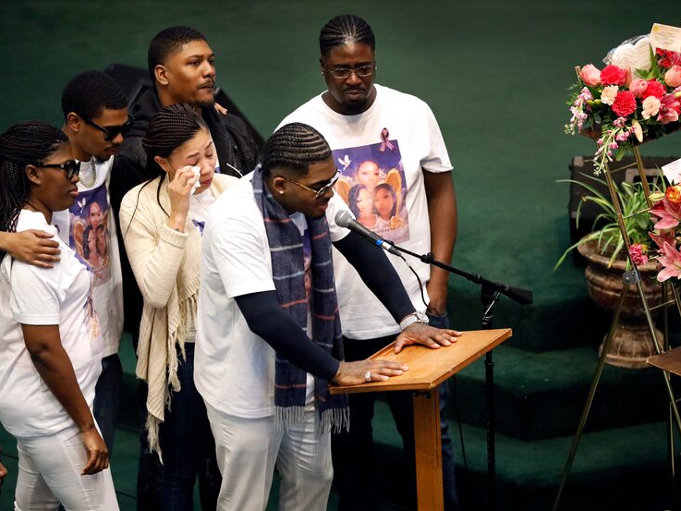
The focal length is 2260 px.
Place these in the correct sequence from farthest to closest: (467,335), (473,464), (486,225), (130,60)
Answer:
(130,60) > (486,225) > (473,464) > (467,335)

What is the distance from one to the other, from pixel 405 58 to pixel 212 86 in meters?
6.68

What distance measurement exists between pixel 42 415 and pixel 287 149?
100cm

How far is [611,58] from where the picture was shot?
23.3 ft

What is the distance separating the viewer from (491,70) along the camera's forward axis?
13.8 m

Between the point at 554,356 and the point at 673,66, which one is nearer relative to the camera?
the point at 673,66

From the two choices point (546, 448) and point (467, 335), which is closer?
point (467, 335)

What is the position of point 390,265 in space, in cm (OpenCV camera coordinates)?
(15, 3, 659)

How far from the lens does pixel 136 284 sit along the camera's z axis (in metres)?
7.13

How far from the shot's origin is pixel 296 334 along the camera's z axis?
5769 millimetres

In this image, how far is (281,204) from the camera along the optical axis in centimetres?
596

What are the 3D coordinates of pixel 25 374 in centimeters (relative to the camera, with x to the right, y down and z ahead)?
(-85, 32, 609)

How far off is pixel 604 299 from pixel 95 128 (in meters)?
2.79

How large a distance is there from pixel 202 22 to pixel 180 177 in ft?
30.9

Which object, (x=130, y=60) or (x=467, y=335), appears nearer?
(x=467, y=335)

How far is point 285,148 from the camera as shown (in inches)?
230

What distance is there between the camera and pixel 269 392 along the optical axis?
20.2ft

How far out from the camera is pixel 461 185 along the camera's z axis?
36.9ft

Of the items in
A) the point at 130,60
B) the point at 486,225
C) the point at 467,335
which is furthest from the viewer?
the point at 130,60

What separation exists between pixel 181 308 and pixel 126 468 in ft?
8.58

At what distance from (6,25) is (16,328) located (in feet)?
34.8

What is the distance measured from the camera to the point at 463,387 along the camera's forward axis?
9160 mm

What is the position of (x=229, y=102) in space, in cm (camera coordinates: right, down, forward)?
(-46, -64, 938)
